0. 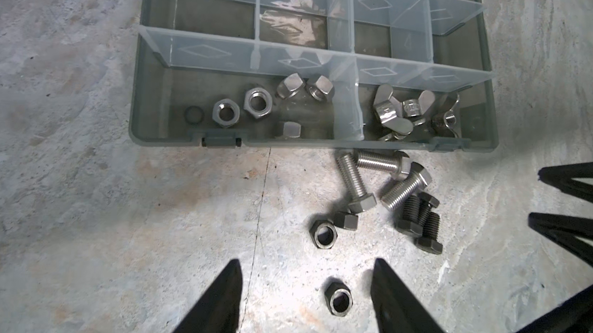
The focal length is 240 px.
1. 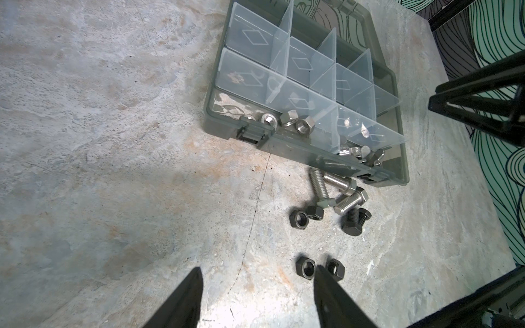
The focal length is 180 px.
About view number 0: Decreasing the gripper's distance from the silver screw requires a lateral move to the right.
